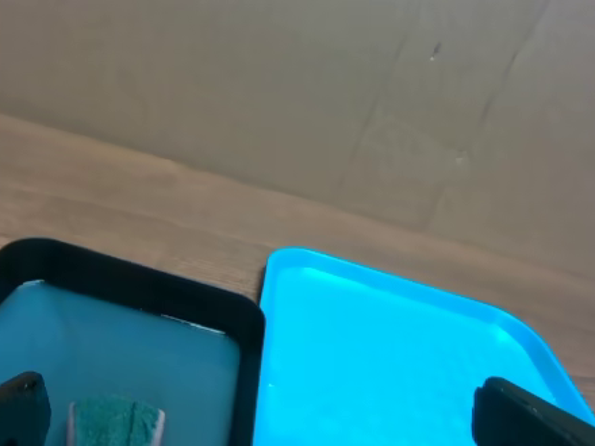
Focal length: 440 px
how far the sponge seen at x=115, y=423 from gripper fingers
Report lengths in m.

about 0.166 m

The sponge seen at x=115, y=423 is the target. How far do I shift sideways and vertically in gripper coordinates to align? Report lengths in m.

left by 0.077 m, down by 0.114 m

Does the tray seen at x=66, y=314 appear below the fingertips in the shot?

no

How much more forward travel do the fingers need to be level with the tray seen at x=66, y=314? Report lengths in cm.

about 18.3 cm

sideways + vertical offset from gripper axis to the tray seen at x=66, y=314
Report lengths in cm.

left by 13.8 cm, down by 10.9 cm

